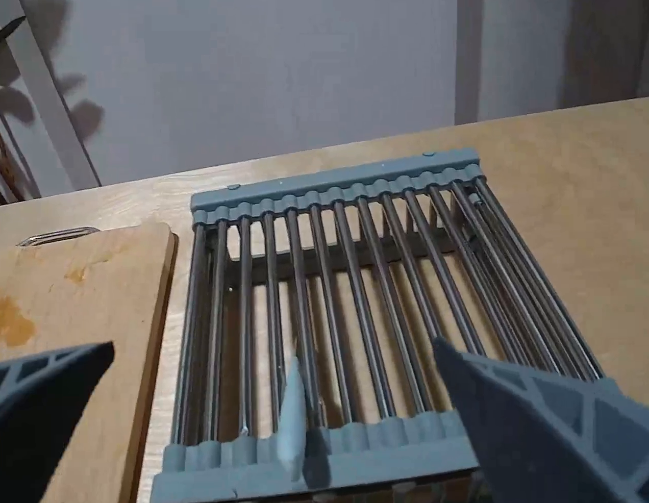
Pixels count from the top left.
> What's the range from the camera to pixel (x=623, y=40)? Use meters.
Its depth is about 1.717 meters.
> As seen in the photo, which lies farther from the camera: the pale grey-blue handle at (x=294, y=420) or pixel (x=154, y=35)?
Pixel (x=154, y=35), I'd say.
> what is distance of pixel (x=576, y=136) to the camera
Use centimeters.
Its depth is about 52.2 centimeters.
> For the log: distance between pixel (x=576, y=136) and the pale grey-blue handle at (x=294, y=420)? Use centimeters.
Around 46.5 centimeters.
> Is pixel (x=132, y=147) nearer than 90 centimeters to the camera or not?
no
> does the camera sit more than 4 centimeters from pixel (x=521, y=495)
yes
